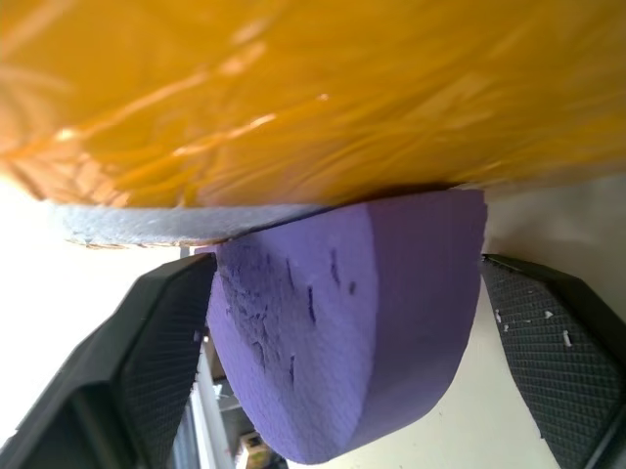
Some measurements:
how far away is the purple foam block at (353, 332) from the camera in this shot In camera coordinates, the purple foam block at (353, 332) has a depth of 6.3 cm.
